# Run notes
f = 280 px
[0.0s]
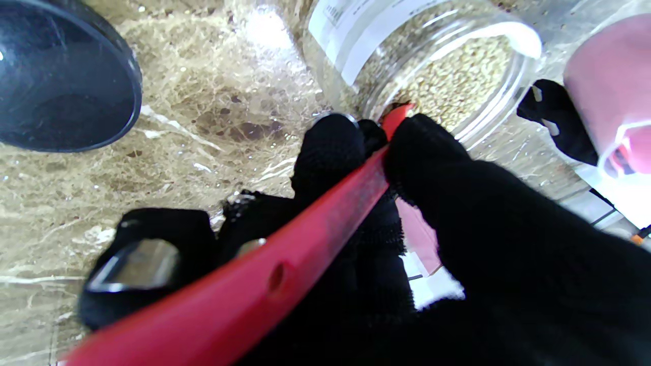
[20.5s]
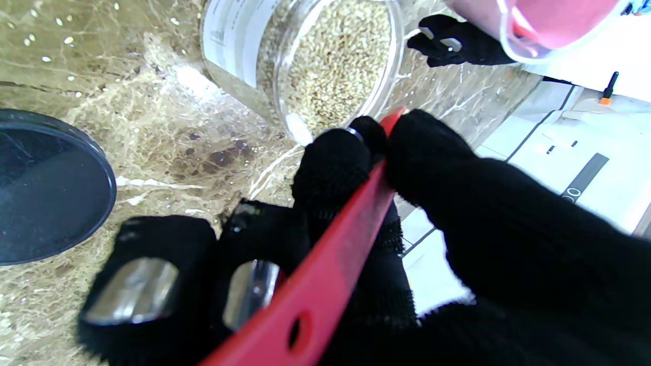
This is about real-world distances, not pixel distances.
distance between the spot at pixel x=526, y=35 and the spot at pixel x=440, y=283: 62.7cm
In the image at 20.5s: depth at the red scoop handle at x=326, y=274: 6.3cm
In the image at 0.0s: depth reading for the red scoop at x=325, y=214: 6.9cm
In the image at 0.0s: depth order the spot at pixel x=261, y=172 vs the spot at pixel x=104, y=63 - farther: the spot at pixel x=261, y=172
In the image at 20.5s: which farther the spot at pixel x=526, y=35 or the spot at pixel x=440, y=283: the spot at pixel x=440, y=283
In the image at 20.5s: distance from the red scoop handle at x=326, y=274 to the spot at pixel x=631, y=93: 127.2cm
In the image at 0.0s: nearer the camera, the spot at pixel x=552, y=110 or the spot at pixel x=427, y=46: the spot at pixel x=427, y=46
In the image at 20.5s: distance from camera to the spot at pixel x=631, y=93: 83.3cm
